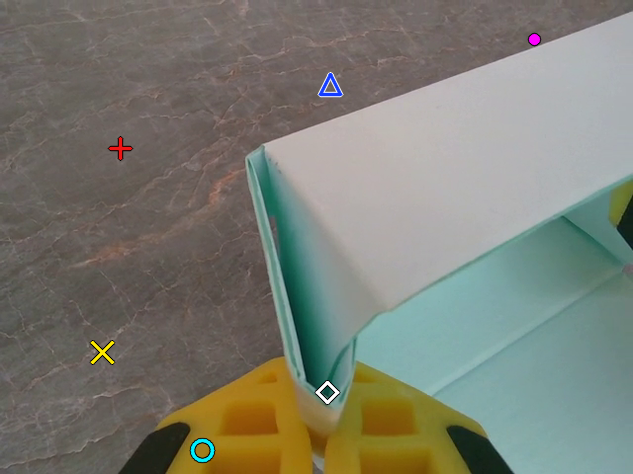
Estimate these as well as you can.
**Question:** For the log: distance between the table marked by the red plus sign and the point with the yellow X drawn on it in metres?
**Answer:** 0.14 m.

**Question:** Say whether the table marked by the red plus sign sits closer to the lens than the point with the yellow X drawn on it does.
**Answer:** Nope.

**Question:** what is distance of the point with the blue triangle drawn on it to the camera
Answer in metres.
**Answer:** 0.35 m.

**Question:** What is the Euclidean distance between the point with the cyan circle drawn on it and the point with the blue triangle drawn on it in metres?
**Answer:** 0.34 m.

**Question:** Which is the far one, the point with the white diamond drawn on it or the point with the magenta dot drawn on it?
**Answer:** The point with the magenta dot drawn on it.

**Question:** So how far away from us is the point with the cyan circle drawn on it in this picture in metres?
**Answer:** 0.06 m.

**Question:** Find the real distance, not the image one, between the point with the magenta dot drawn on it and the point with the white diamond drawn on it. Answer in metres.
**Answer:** 0.54 m.

